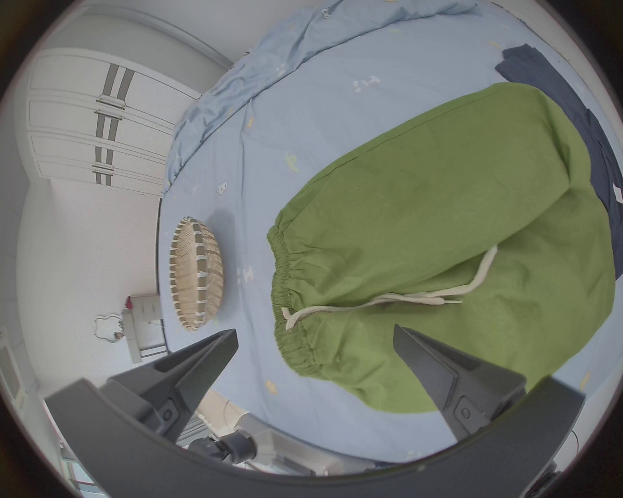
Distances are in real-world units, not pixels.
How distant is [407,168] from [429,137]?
0.057 meters

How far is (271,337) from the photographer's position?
0.285 meters

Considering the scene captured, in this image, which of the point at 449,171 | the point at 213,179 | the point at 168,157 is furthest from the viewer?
the point at 168,157

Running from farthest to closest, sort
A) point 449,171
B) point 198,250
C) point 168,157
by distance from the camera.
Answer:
point 168,157 > point 198,250 > point 449,171

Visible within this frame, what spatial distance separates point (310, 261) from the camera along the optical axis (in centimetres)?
21.4

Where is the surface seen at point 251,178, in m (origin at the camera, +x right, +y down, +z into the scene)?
(-0.128, -0.154, 0.335)

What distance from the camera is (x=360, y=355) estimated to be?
126 millimetres

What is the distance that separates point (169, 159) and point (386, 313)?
46.56 inches

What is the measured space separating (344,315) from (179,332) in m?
0.793

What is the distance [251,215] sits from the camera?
1.060ft

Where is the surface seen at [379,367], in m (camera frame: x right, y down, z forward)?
(0.057, 0.098, 0.116)

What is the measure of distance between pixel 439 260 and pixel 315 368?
151mm

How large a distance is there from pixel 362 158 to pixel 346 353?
0.753ft

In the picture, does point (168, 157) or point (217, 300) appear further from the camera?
point (168, 157)

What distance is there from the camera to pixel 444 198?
148 mm

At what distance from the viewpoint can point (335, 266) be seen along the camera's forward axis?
0.603 ft

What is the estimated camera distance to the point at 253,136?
1.141 ft

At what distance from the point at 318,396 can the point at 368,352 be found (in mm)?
196

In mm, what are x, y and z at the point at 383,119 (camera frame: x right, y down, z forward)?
(106, -192, 196)

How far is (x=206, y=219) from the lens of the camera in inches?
17.07

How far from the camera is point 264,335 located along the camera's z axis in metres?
0.293

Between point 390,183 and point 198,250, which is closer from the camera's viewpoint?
point 390,183
